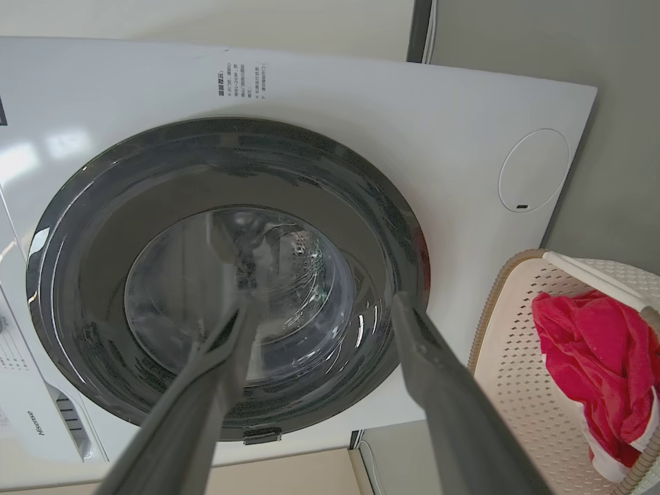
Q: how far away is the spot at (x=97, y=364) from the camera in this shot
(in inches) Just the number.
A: 16.3
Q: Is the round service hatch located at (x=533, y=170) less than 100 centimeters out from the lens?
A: Yep.
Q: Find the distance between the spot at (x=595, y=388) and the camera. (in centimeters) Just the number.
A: 39.6
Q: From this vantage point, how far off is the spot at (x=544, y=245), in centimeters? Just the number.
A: 52.4
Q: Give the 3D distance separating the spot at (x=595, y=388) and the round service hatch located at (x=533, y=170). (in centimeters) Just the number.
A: 27.3
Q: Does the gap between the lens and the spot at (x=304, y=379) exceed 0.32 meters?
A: Yep.
